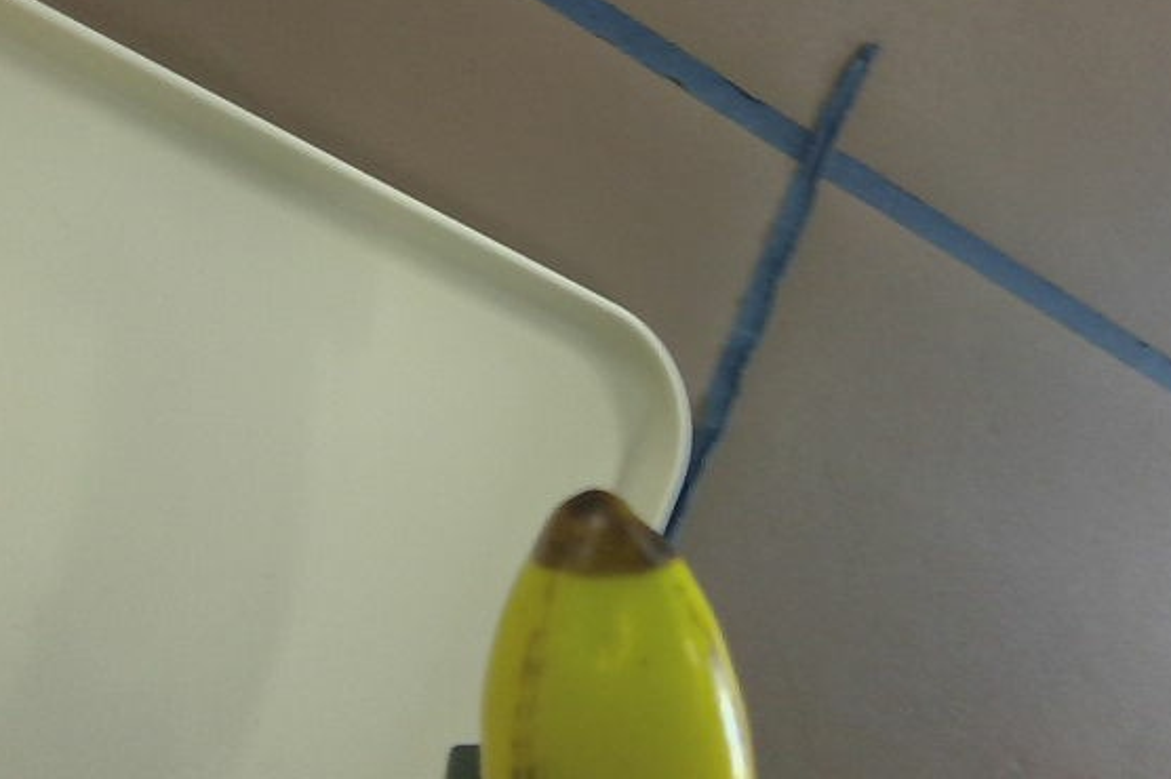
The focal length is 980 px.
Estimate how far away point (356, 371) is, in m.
0.24
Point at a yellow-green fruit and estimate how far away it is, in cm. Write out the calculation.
Location: (609, 678)
Edge pixels: (498, 634), (721, 634)
Apparent span = 721 - 498 = 223 px
Real span ~ 2.7 cm
Distance from the camera = focal length * real span / apparent span = 980 * 2.7 / 223 = 11.9 cm
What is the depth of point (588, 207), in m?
0.26
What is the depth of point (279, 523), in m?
0.23
